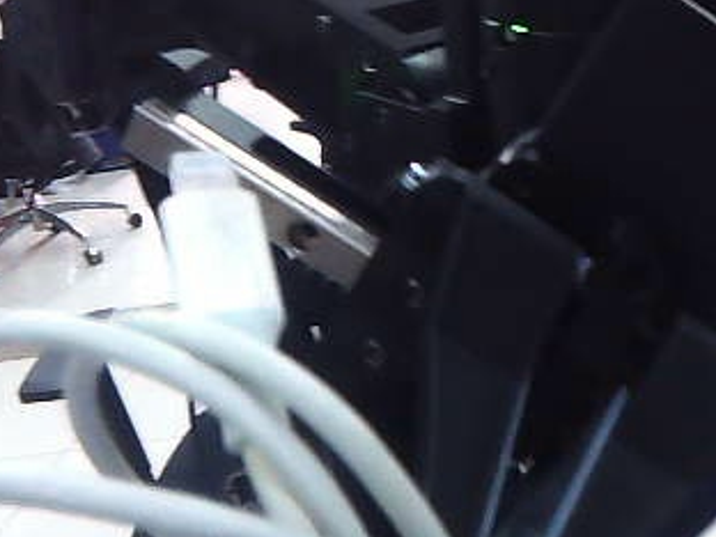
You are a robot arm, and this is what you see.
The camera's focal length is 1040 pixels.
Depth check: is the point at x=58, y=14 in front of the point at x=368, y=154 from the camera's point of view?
No
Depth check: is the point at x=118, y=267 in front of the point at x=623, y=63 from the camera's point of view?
No
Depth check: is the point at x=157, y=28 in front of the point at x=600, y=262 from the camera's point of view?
No
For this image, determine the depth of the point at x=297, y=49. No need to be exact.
Looking through the camera, the point at x=297, y=49 is about 36 cm away.
